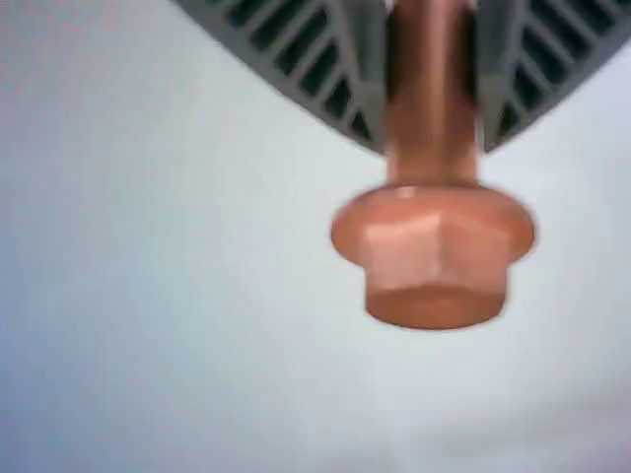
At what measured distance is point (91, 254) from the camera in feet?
0.59

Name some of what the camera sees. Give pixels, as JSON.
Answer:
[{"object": "copper bolt", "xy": [433, 236]}]

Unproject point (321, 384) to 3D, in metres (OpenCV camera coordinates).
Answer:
(0.007, 0.066, 0.194)

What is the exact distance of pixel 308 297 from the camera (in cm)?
18.6

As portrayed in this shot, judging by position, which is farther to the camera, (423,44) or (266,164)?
(266,164)

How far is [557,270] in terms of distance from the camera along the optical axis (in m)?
0.19

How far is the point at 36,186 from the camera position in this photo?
0.18 meters

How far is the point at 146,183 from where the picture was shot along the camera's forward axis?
0.18 metres

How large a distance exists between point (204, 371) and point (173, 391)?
0.02m

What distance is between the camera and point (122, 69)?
16.9 cm

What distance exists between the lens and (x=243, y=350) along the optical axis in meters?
0.19

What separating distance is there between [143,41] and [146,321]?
0.361 feet

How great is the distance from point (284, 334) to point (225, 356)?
0.088 feet

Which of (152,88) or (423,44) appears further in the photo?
(152,88)

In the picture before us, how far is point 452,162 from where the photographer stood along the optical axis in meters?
0.08

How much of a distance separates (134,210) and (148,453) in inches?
4.24

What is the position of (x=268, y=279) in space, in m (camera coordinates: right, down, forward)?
(-0.015, 0.020, 0.184)
